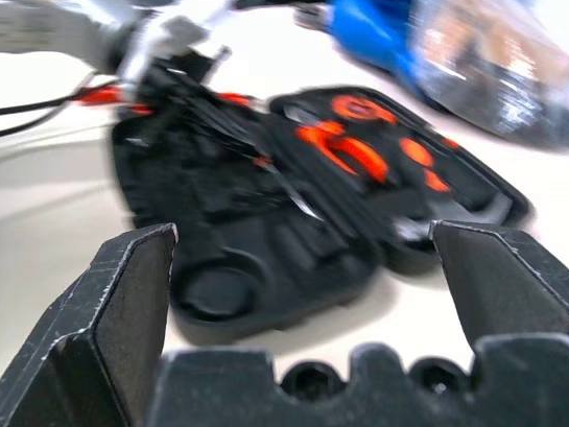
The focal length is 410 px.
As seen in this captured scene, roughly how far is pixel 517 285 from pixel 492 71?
0.451 meters

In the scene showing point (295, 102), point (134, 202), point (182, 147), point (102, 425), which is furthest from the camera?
point (295, 102)

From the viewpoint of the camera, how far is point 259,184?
322 mm

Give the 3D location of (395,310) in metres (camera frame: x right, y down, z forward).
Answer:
(0.073, 0.064, 0.270)

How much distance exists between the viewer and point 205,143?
0.364 metres

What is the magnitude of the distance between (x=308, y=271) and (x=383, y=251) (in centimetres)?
5.7

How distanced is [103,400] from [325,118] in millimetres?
377

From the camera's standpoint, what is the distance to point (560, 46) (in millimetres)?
463

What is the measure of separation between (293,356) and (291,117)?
25.1 cm

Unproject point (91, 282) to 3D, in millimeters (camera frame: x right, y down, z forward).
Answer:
(-31, 11, 64)

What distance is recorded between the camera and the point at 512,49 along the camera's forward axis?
1.518 ft

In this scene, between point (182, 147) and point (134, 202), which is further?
point (182, 147)

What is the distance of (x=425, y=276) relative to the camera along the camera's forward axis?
297 millimetres

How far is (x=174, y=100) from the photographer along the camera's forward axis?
1.118 feet

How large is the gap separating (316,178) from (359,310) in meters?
0.112

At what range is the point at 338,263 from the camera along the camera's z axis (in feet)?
0.905

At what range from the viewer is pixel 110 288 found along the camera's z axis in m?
0.063

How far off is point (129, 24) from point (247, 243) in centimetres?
18.1

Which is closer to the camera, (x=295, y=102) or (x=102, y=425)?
(x=102, y=425)

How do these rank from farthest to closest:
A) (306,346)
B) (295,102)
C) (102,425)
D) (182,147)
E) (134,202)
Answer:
(295,102)
(182,147)
(134,202)
(306,346)
(102,425)

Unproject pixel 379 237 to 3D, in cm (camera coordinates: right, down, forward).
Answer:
(6.6, 1.7, 28.6)

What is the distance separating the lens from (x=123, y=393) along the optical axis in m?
0.062

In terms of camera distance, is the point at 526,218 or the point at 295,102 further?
the point at 295,102
